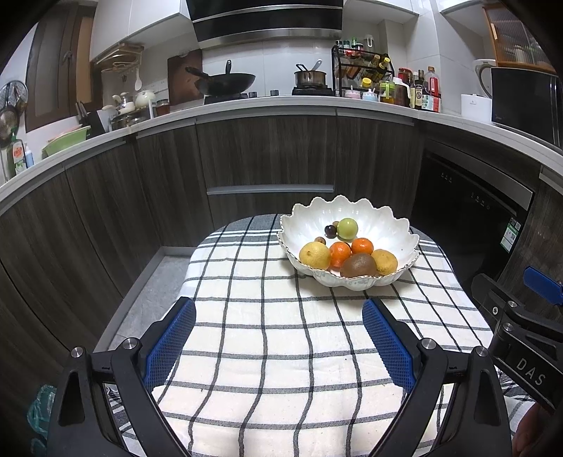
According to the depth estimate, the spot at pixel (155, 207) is 103.6 cm from the camera.
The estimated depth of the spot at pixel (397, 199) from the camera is 91.7 cm.
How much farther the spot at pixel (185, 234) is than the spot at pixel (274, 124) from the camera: 34.2 cm.
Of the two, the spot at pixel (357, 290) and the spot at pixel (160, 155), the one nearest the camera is the spot at pixel (357, 290).
